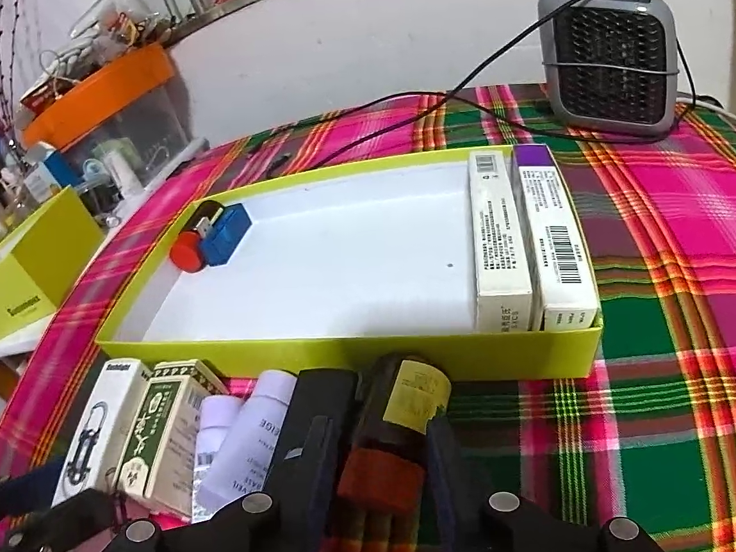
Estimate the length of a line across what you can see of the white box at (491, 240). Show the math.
Actual size ~ 2.2 cm
Endpoints: (473, 241), (523, 239)
Apparent size = sqrt((523 - 473)**2 + (241 - 239)**2) = 50 px
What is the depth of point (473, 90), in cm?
40.2
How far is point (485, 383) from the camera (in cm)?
16.3
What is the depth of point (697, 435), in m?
0.12
